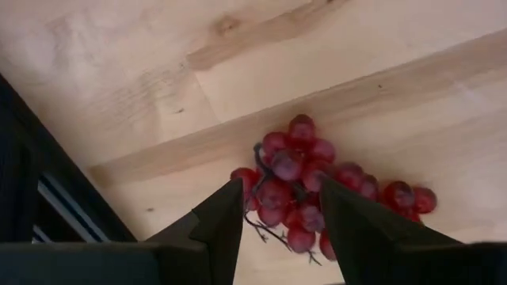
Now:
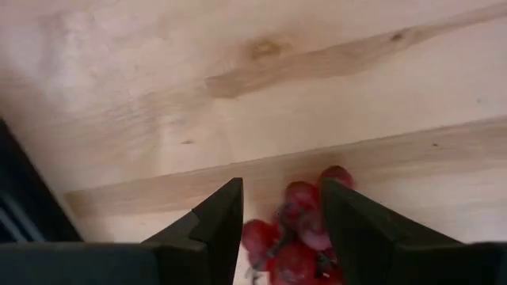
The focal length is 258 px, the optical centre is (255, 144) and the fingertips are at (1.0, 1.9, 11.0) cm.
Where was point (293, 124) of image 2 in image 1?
[261, 84]
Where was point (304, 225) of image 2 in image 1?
[275, 162]
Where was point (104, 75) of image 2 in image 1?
[105, 64]
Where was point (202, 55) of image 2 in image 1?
[180, 37]
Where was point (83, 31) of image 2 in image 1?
[84, 29]
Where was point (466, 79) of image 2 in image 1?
[395, 27]
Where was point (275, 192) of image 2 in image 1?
[255, 143]
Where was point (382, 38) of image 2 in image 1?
[320, 2]
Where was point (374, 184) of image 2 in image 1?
[333, 127]
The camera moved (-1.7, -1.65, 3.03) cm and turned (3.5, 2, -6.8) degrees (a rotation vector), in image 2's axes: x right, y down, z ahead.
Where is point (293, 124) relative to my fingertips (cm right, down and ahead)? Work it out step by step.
Same point in image 1: (261, 84)
Lens distortion: small
Without the rotation = (261, 84) rotated by (-3.5, -2, 6.8) degrees = (258, 101)
Parallax in x = 258 − 293 = -35 px
Pixels from centre = 258 − 255 = 3 px
Depth = (focal length × move right − pixels from centre × move ahead) ÷ parallax = (258 × (-1.7) − 3 × 3.03) ÷ (-35) = (-438.6 − 9.09) ÷ (-35) = -447.69 ÷ (-35) = 12.8 cm
Right of the camera = (x − centre x) × depth ÷ focal length = (293 − 255) × 12.8 ÷ 258 = 1.9 cm
Down from the camera = (y − centre y) × depth ÷ focal length = (124 − 144) × 12.8 ÷ 258 = -1.0 cm
From the fingertips = (right, down, depth) − fingertips = (1.9, -1.0, 12.8) − (1.0, 1.9, 11.0) = (0.9, -2.9, 1.8) cm
Would closing now pinch that exact spot? no
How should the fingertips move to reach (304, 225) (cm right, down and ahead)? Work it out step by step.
Same point in image 1: (275, 162)
Lens distortion: small
Without the rotation = (275, 162) rotated by (-3.5, -2, 6.8) degrees = (263, 180)
Parallax in y = 180 − 225 = -45 px
Pixels from centre = 180 − 144 = 36 px
Depth = (focal length × move down − pixels from centre × move ahead) ÷ parallax = (258 × (-1.65) − 36 × 3.03) ÷ (-45) = (-425.7 − 109.08) ÷ (-45) = -534.78 ÷ (-45) = 11.9 cm
Right of the camera = (x − centre x) × depth ÷ focal length = (304 − 255) × 11.9 ÷ 258 = 2.3 cm
Down from the camera = (y − centre y) × depth ÷ focal length = (225 − 144) × 11.9 ÷ 258 = 3.7 cm
From the fingertips = (right, down, depth) − fingertips = (2.3, 3.7, 11.9) − (1.0, 1.9, 11.0) = (1.3, 1.8, 0.9) cm
Would closing now pinch that exact spot? no
